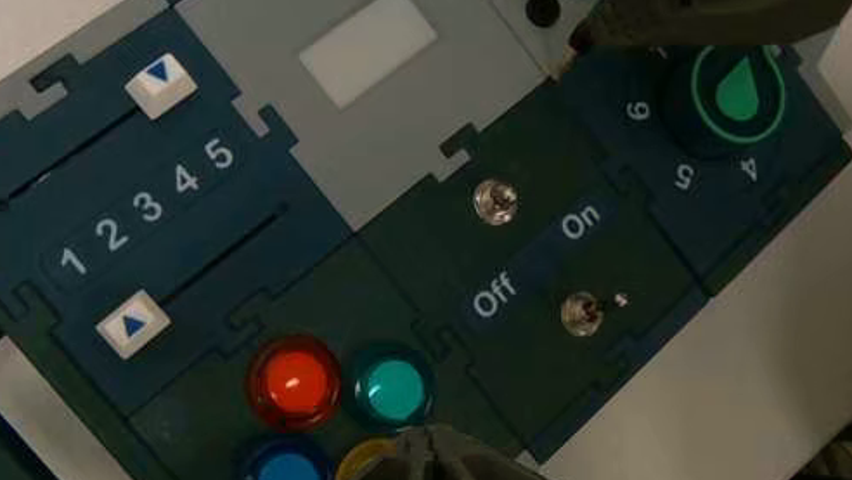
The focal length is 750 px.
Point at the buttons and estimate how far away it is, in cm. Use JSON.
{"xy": [293, 382], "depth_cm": 24.5}
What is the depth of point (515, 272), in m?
0.276
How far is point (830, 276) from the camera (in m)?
0.416
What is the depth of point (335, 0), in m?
0.266
